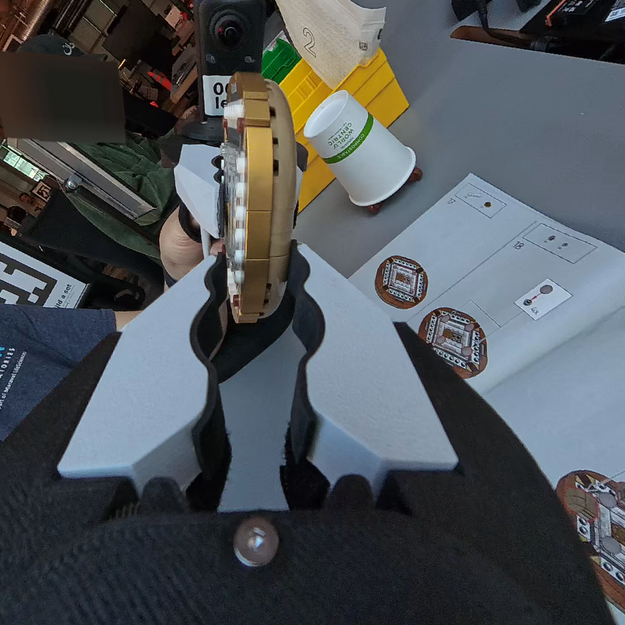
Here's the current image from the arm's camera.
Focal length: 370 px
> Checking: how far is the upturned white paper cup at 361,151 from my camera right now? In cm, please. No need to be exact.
40 centimetres
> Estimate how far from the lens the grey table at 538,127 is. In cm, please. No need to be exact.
37 centimetres
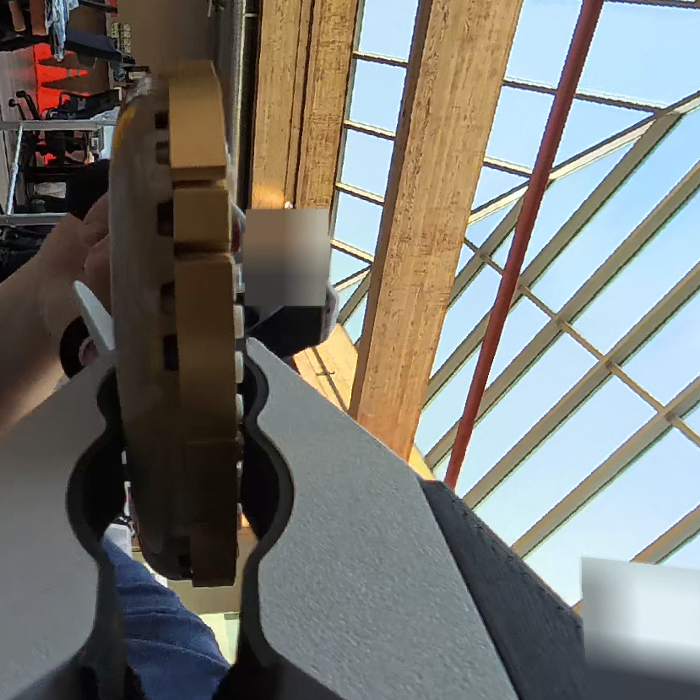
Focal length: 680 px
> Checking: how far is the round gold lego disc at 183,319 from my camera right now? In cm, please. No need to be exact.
9 centimetres
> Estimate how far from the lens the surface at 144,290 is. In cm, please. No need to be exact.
9 centimetres
